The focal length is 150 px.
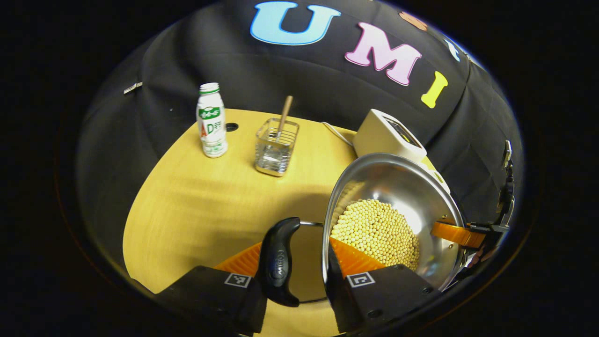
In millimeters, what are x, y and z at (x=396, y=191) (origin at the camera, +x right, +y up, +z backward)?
(156, -38, -216)

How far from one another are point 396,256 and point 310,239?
0.505 ft

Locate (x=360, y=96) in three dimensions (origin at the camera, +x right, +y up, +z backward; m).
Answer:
(0.263, 0.394, -0.581)

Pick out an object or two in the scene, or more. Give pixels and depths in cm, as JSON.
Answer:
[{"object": "tabletop", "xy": [196, 206], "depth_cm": 22.8}, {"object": "steel pot", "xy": [402, 187], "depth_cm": 21.1}]

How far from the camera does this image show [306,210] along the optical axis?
0.963ft

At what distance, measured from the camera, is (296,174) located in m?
0.355

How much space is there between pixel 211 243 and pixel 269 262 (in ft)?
0.610

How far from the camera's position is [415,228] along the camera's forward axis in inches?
7.66

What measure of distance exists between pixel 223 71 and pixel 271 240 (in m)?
0.660

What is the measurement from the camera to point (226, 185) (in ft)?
0.933

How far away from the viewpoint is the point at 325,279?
0.236 feet

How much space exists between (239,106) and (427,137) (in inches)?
46.09

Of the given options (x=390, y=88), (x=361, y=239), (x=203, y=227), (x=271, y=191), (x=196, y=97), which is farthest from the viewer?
(x=390, y=88)

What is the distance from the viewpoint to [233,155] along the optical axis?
1.133 feet

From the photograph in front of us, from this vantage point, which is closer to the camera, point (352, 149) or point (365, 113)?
point (352, 149)

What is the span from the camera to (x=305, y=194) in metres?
0.322

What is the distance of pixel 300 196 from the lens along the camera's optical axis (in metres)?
0.316

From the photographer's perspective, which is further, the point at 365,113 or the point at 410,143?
the point at 365,113
